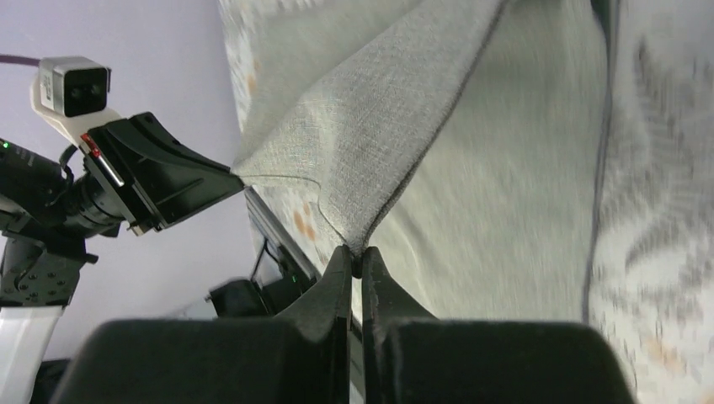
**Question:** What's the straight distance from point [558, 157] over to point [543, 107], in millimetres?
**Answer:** 27 mm

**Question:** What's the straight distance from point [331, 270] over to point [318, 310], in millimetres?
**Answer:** 29 mm

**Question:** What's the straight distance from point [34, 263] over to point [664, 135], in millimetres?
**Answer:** 473 mm

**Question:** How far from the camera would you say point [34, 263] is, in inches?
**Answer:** 13.2 in

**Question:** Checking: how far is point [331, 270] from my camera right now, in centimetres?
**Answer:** 10.9 cm

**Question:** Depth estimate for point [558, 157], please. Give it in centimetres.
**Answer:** 18.5 cm

